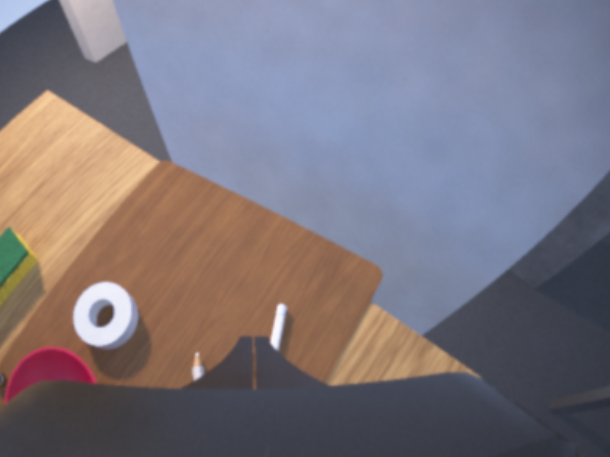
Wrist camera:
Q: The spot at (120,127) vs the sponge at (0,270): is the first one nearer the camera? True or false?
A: false
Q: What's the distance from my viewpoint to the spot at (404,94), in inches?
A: 16.1 inches
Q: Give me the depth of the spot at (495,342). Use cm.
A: 124.3 centimetres
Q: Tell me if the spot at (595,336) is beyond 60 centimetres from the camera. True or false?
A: true
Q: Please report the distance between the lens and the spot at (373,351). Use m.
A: 0.340 metres
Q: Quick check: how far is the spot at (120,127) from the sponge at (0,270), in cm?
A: 165.0 centimetres
